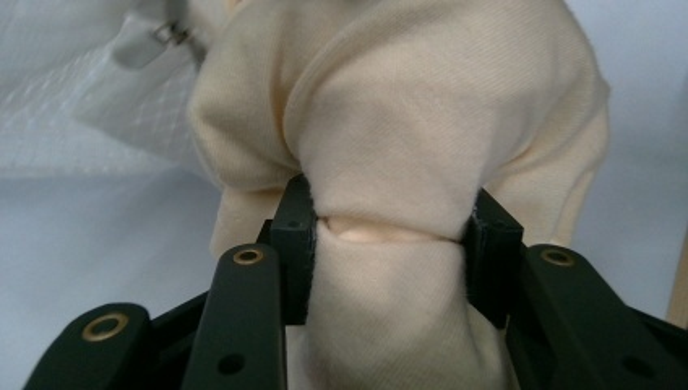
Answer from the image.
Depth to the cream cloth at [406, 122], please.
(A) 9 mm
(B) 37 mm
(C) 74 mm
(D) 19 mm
C
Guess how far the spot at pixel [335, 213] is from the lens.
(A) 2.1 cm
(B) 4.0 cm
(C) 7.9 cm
C
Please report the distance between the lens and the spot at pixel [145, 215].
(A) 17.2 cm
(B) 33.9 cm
A
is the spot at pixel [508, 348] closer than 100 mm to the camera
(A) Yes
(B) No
A
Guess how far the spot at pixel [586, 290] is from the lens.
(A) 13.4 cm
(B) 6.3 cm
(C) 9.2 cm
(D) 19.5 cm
B
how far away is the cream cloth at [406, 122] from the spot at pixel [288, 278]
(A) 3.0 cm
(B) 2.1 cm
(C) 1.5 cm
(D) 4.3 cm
D
